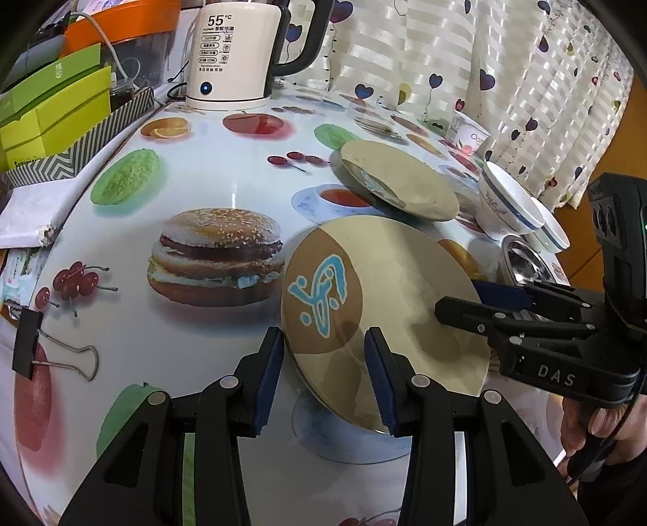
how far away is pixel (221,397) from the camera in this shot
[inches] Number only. 2.6
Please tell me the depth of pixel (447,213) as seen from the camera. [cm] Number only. 23.9
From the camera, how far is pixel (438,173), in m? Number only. 0.343
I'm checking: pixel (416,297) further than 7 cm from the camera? Yes
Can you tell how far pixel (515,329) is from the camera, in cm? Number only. 9.9
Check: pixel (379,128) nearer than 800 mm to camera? Yes
